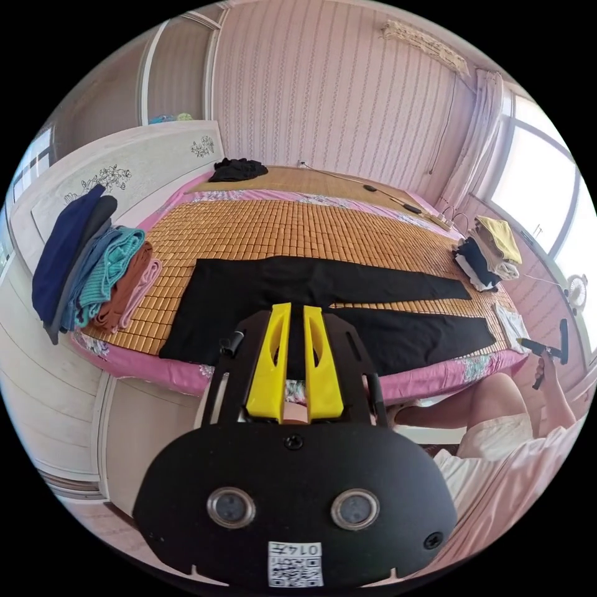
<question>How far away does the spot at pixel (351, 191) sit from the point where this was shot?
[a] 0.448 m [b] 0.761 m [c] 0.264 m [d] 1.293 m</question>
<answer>[d] 1.293 m</answer>
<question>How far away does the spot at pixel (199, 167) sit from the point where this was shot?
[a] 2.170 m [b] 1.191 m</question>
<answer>[b] 1.191 m</answer>
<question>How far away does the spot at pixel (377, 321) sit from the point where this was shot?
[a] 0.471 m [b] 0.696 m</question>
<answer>[a] 0.471 m</answer>
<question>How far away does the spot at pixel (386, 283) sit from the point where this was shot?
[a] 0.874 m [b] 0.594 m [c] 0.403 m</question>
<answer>[b] 0.594 m</answer>
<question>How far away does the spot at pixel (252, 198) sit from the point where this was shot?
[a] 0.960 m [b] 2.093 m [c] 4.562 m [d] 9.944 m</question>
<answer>[a] 0.960 m</answer>
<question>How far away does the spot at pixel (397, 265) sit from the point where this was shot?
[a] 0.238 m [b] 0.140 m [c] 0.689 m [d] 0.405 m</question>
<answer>[c] 0.689 m</answer>
